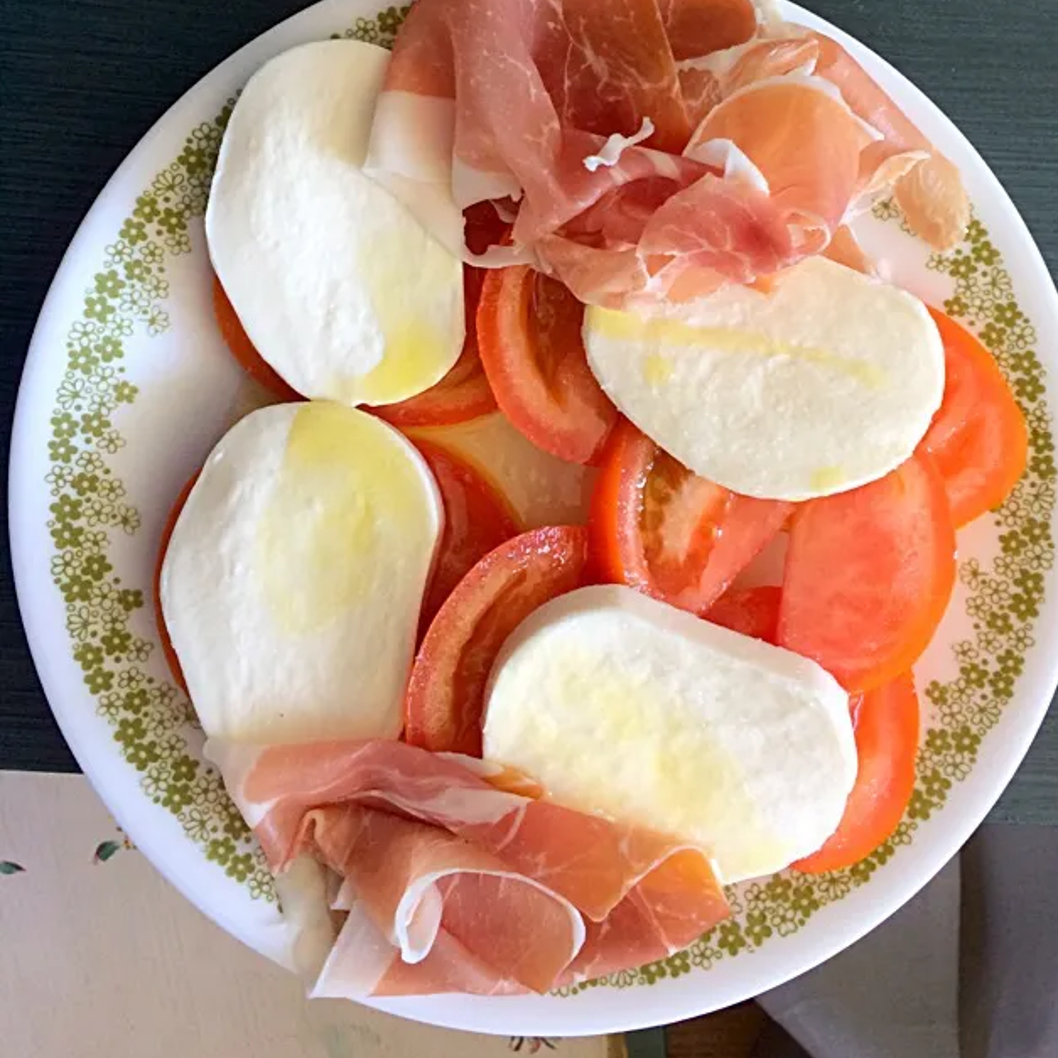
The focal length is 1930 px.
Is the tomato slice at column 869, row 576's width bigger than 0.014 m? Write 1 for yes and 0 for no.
1

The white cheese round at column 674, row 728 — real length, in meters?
approx. 0.075 m

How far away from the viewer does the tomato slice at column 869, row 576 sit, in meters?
approx. 0.391 m

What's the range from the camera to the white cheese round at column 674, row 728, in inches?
approx. 15.3 in

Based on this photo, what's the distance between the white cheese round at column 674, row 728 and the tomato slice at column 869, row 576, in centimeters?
approx. 5.0 cm

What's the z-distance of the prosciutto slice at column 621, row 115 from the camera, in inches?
approx. 15.5 in

